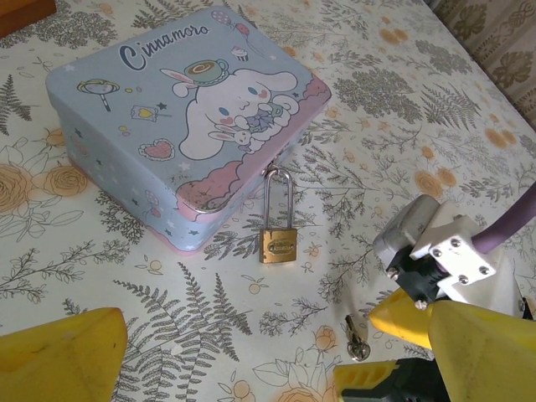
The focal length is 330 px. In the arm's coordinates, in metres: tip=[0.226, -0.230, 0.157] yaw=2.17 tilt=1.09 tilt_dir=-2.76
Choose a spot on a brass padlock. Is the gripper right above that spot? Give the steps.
Brass padlock: at (278, 242)
Where the gripper would land: (192, 374)
Error right in the picture ≈ 0.052 m
Error up in the picture ≈ 0.090 m
Picture right, in the arm's axes = (cos(yaw), sin(yaw)) = (cos(2.17), sin(2.17)) = (-0.564, 0.826)
Picture up, in the arm's axes = (-sin(yaw), cos(yaw)) = (-0.826, -0.564)
Move = error right × picture right + error up × picture up = 0.052 × (-0.564, 0.826) + 0.090 × (-0.826, -0.564) = (-0.104, -0.008) m
New position = tip + move = (0.226, -0.230) + (-0.104, -0.008) = (0.122, -0.238) m
Distance to move = √((-0.104)² + (-0.008)²) = 0.104 m
Lined up (within 0.02 m)? 0.104 ≥ 0.02, so no
